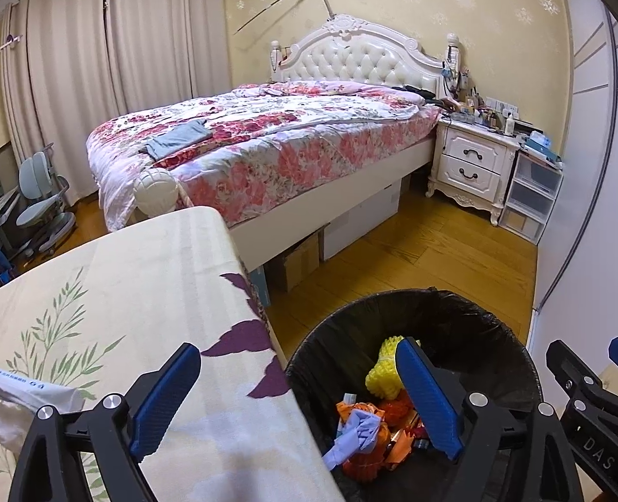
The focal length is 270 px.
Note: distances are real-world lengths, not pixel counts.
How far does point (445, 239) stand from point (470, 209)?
0.490 m

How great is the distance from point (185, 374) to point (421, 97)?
169.5 cm

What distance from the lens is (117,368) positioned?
0.145m

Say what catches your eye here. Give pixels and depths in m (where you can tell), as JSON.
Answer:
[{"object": "yellow foam net", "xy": [382, 370]}, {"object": "black liner", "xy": [382, 304], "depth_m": 0.294}, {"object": "white crumpled wad", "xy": [5, 425]}, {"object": "floral quilt", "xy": [275, 142], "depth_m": 0.681}, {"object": "cloth-covered table", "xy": [125, 293], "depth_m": 0.206}, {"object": "chair", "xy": [41, 204]}]

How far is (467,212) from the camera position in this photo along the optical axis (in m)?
1.564

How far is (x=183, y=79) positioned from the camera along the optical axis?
2.248 m

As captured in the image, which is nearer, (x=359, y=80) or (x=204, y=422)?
(x=204, y=422)

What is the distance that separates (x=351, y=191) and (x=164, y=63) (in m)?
2.549

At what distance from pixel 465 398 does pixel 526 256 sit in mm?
1678

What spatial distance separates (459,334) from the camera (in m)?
0.284

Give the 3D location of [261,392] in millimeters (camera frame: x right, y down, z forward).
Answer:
(-28, 84, 145)

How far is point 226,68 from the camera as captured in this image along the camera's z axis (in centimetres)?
256.0

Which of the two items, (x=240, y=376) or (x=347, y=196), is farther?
(x=347, y=196)

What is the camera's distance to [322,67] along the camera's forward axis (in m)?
2.064

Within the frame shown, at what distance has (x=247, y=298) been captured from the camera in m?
0.208

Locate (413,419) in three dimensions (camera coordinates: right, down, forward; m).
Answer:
(0.126, 0.194, 0.259)

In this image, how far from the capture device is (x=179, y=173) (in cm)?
53.0

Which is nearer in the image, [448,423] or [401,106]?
[448,423]
